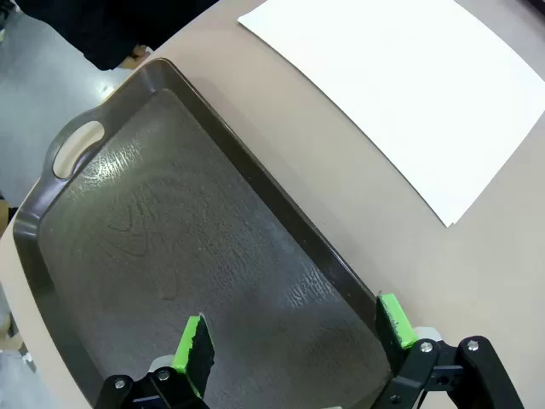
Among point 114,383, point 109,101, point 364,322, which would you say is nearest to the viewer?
point 114,383

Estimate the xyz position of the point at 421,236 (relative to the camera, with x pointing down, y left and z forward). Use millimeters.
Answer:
(13, -113, 224)

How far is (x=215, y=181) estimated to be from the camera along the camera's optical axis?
0.812 feet

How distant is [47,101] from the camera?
1.50 meters

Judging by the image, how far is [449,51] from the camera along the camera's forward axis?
236 mm

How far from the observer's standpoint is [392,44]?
9.66 inches

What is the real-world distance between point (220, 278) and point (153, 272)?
62mm

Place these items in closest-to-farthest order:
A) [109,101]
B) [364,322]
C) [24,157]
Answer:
[364,322]
[109,101]
[24,157]

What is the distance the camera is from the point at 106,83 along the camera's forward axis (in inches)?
55.62

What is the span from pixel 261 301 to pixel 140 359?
0.428 feet

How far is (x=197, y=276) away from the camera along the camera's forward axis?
241mm

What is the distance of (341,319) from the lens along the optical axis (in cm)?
21.9

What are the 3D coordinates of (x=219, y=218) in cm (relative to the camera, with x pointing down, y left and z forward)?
(-0.1, 4.7, 24.3)

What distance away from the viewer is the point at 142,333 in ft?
0.80

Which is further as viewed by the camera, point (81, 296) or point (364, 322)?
point (81, 296)

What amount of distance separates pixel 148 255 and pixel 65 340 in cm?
14.3

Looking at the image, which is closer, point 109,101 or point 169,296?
point 169,296

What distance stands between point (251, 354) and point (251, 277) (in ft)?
0.20

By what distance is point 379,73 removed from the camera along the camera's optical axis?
0.801 ft

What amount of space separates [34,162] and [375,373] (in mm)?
2075

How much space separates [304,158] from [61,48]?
2.37 meters

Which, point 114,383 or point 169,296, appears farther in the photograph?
point 169,296

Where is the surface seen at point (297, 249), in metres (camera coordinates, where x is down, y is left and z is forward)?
(0.022, -0.015, 0.230)
